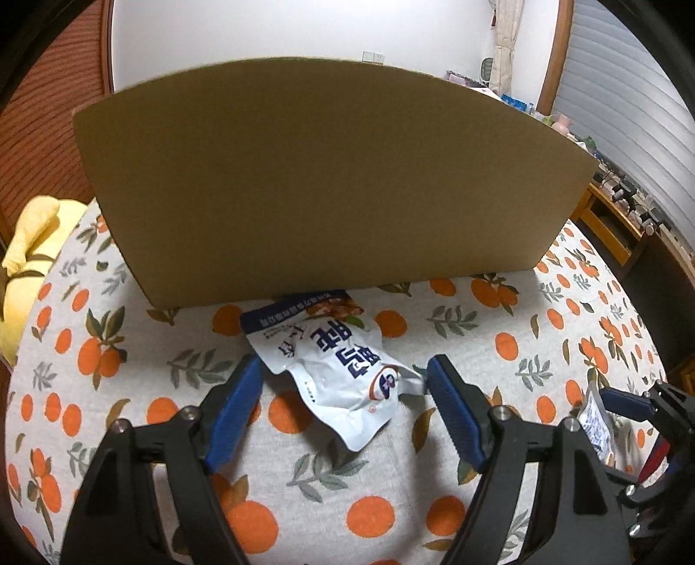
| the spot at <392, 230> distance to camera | 0.130 m |
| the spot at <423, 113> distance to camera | 0.081 m |
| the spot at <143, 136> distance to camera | 0.061 m |
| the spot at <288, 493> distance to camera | 0.087 m |
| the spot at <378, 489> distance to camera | 0.093 m |
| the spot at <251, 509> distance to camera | 0.079 m |
